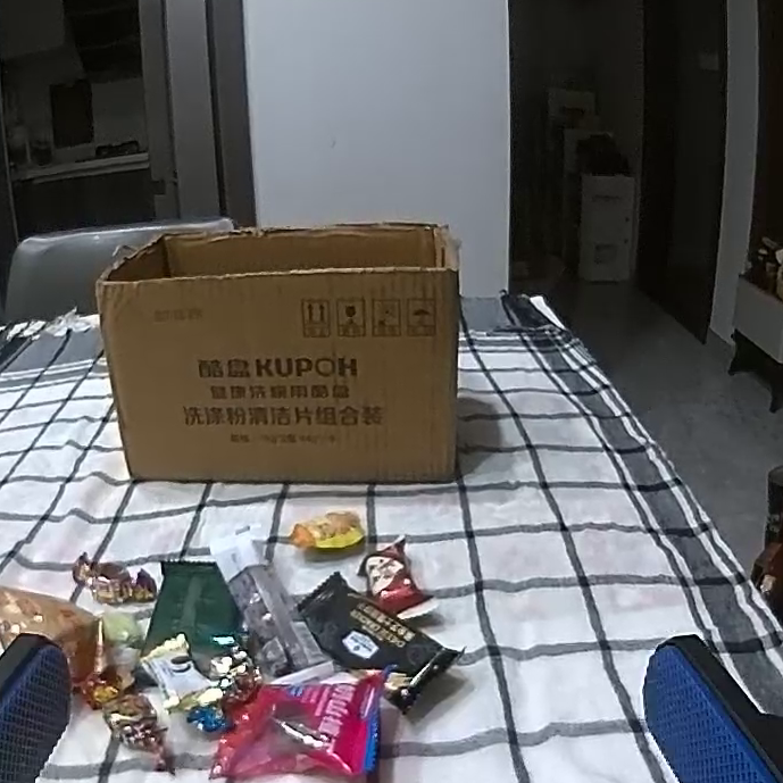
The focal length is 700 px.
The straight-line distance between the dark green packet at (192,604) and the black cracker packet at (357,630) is 0.091 m.
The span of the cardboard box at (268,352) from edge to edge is 0.228 m.
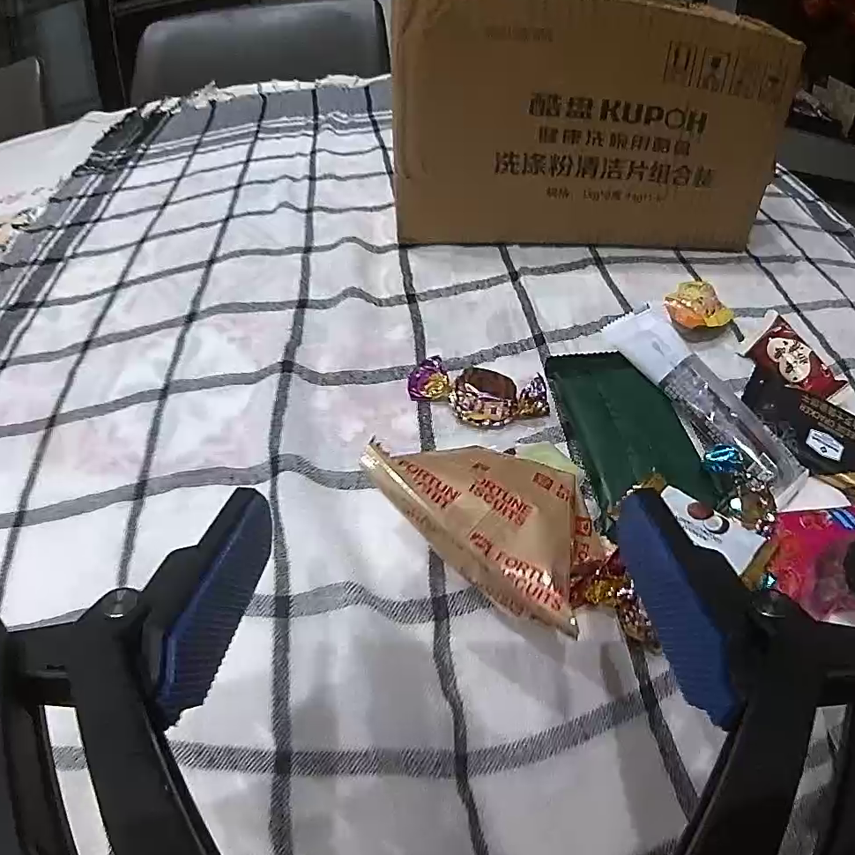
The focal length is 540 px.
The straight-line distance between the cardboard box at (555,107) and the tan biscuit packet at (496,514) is 0.208 m.
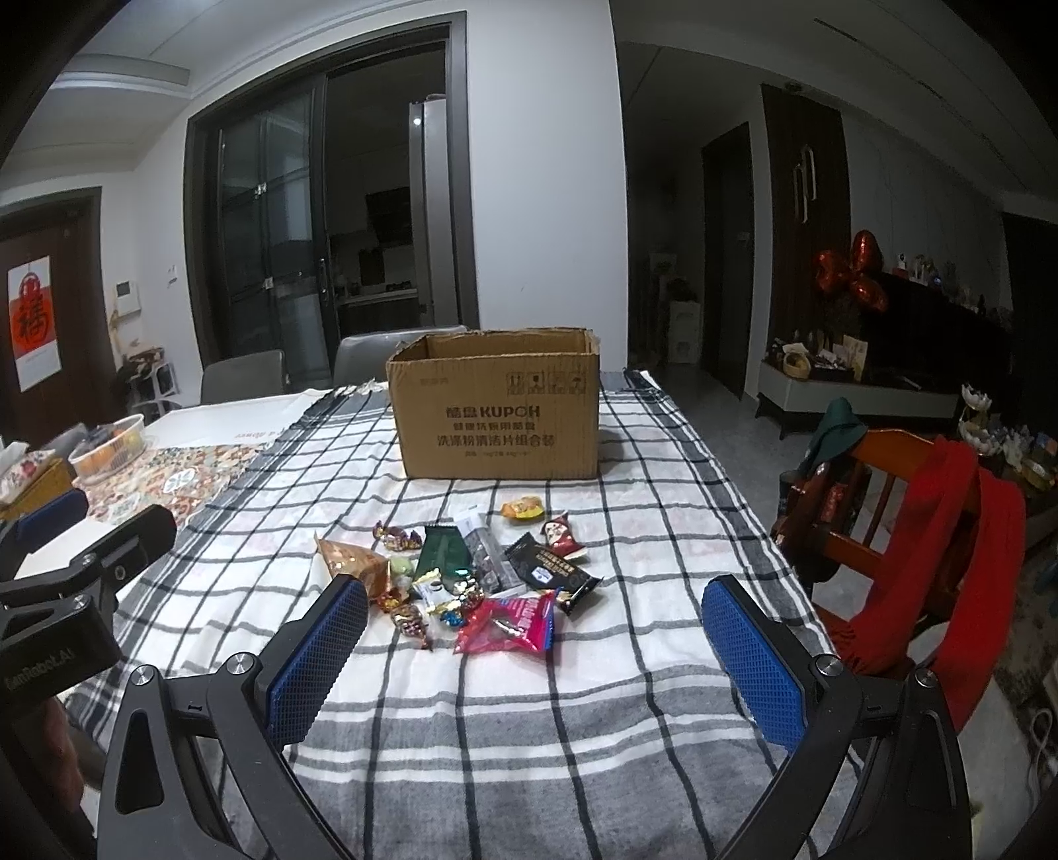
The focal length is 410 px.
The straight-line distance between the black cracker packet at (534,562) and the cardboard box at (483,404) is 0.183 m.
